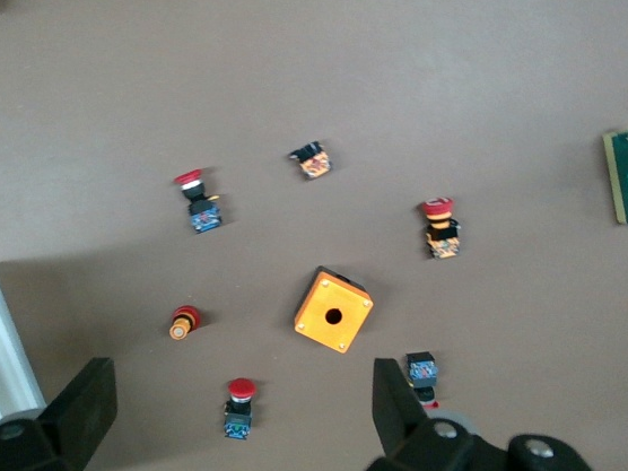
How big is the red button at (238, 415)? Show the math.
True size ≈ 8.5 cm
Edges: (235, 439), (243, 378)
Apparent size = √((243 − 235)² + (439 − 378)²) = 62 px
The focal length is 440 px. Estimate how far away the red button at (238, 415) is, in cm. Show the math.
Distance from the camera = focal length × true size ÷ apparent size = 440 × 8.5 ÷ 62 = 60.3 cm
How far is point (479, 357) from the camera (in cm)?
62.0
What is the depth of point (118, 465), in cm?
66.5
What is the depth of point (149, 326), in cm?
62.3
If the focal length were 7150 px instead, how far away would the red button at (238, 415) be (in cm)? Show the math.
Distance from the camera = focal length × true size ÷ apparent size = 7150 × 8.5 ÷ 62 = 980.2 cm
